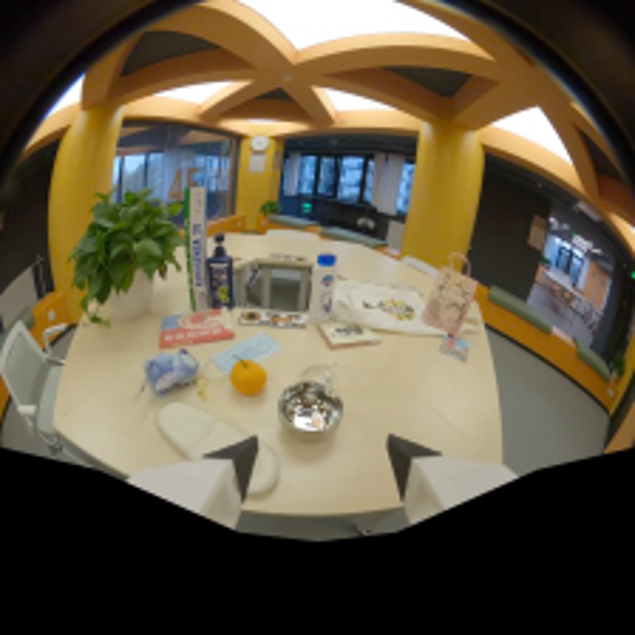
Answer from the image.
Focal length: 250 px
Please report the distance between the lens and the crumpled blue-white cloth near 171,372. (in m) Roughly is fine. It's 0.42 m away.
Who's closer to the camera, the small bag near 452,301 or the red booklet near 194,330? The red booklet is closest.
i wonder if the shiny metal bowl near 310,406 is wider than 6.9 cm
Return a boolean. true
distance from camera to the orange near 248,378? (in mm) Looks like 450 mm.
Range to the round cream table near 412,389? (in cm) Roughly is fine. I'd estimate 54 cm.
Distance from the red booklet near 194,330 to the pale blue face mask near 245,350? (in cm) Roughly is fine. About 17 cm, straight-line.
